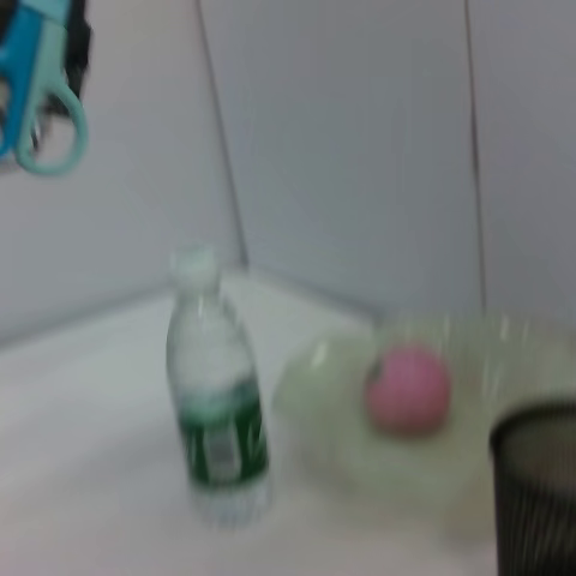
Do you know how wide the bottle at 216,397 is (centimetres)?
6 centimetres wide.
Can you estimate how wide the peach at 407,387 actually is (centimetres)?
My estimate is 6 centimetres.
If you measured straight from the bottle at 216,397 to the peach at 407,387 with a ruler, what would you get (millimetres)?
The distance is about 157 millimetres.
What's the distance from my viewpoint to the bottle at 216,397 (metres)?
I'd say 0.47 metres.
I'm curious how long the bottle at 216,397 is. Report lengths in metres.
My estimate is 0.19 metres.
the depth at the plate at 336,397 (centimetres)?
59 centimetres or so.
